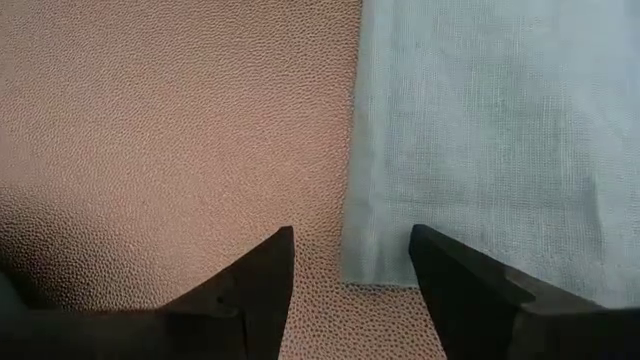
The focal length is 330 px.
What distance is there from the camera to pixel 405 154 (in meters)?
0.116

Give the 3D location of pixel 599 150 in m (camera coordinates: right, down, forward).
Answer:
(0.092, -0.011, 0.107)

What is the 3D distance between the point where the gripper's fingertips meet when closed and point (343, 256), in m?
0.009

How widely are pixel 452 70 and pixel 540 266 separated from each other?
0.074 meters

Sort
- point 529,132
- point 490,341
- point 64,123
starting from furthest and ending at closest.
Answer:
1. point 64,123
2. point 529,132
3. point 490,341

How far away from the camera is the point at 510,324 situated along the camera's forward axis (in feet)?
0.196

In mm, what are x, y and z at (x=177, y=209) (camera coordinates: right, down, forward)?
(-57, 10, 127)

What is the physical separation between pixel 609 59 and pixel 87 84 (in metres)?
0.206

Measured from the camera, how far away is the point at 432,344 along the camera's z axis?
0.346 ft

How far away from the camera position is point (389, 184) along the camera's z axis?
11.6 cm

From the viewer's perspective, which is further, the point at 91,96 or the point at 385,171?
the point at 91,96

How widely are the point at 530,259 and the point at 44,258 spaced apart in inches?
7.24

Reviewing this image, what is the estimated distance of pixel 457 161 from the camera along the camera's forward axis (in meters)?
0.113

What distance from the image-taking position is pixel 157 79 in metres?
0.138

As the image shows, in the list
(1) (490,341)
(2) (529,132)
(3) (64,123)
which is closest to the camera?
(1) (490,341)

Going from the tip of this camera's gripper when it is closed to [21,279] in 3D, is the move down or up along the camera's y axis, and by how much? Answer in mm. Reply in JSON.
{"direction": "down", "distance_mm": 21}

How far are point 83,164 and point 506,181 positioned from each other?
16.6cm

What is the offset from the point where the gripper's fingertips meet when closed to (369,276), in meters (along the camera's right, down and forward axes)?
(0.005, 0.014, 0.002)

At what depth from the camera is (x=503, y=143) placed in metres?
0.112

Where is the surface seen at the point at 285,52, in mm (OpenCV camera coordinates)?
(-15, -52, 130)

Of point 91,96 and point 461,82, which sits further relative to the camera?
point 91,96

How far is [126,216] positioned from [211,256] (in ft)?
0.133

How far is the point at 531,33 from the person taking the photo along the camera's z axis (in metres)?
0.117

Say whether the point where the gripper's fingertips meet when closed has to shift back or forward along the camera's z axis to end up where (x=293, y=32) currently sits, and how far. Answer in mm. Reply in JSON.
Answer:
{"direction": "forward", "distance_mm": 22}

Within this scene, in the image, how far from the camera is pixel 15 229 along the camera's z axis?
0.447 feet

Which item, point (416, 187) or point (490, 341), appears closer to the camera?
point (490, 341)

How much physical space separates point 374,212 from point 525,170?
0.053m
